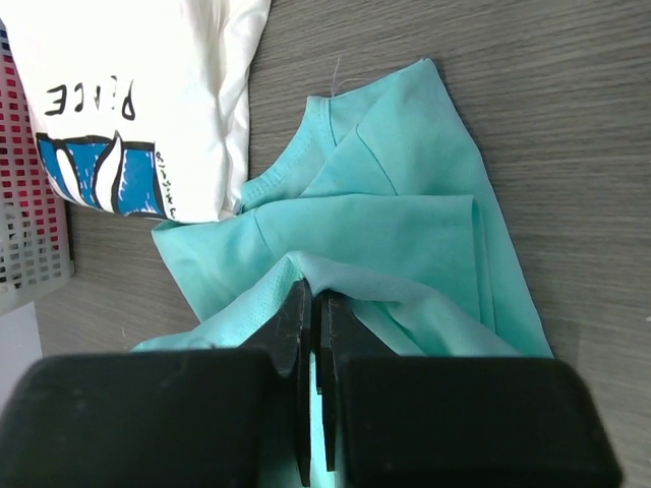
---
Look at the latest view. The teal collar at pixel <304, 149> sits 9.7 inches from the camera.
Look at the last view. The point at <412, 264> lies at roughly 7.9 inches from the camera.
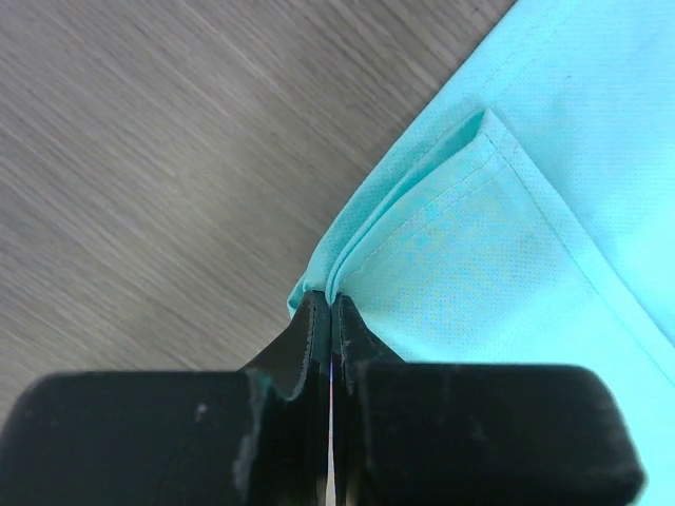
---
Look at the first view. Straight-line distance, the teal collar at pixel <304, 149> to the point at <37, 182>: 12.7 inches.
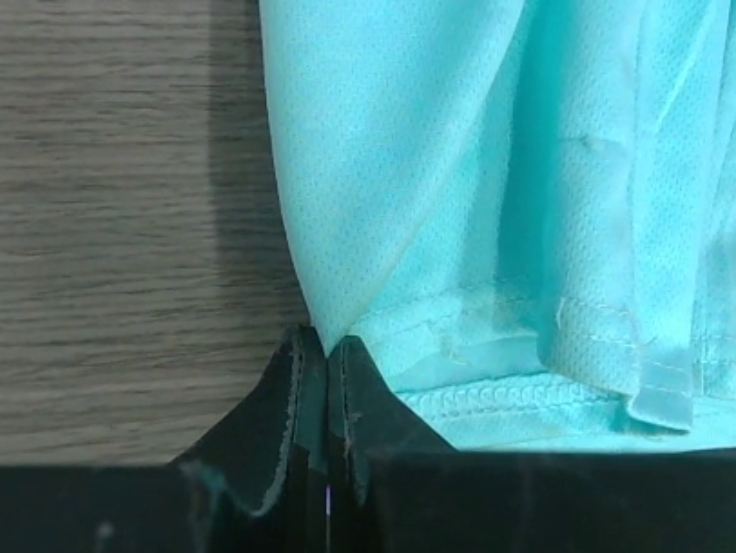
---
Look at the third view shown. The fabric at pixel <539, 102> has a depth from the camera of 6.0 inches.
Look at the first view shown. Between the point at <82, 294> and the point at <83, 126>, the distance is 8.8 inches.
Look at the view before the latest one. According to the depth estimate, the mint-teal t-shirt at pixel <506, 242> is 6.1 inches from the camera.
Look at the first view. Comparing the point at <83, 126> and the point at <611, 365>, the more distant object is the point at <83, 126>.
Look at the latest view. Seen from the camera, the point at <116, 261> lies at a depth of 5.9 inches.
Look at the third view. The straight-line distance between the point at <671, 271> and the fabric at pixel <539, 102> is 2.1 inches.
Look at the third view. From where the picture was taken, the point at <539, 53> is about 6.0 inches away.
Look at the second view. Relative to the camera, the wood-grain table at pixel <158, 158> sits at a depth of 6.0 inches.
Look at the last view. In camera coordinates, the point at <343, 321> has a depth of 5.7 inches.
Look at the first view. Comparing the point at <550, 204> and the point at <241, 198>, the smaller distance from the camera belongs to the point at <550, 204>.
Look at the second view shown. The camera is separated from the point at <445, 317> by 6.5 inches.
